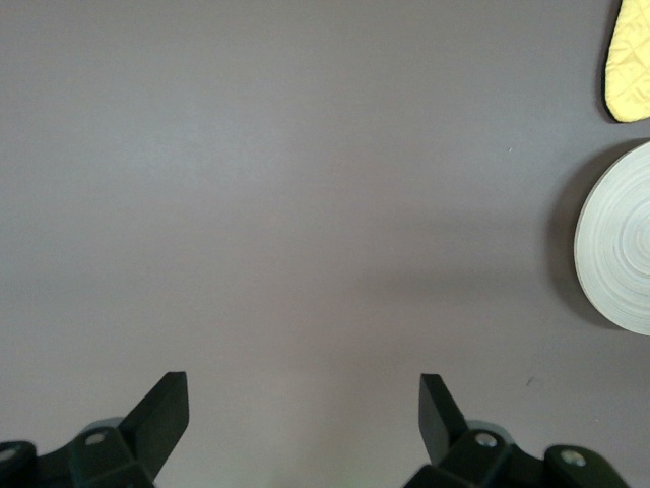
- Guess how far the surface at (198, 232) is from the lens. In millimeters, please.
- About 604 millimeters.
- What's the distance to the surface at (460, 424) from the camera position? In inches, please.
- 4.6 inches, roughly.
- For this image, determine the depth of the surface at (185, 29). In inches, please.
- Looks like 22.0 inches.
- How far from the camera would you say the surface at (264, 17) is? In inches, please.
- Roughly 21.8 inches.
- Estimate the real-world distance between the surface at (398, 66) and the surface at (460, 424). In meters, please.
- Approximately 0.551 meters.
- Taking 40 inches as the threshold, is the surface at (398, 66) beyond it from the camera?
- No.
